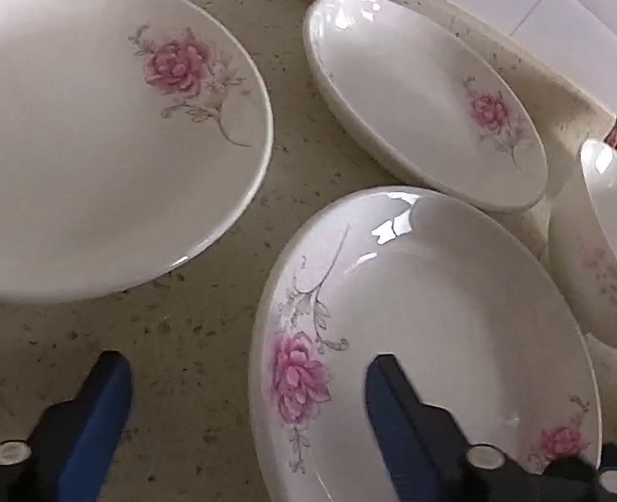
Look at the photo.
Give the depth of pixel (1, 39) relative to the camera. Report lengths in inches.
About 6.1in.
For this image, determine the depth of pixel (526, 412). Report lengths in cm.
About 17.8cm.
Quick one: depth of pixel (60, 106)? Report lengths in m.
About 0.165m.
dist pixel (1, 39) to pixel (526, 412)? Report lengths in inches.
About 10.7in.
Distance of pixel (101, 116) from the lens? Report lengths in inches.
About 6.7in.
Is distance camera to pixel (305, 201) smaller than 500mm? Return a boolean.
True
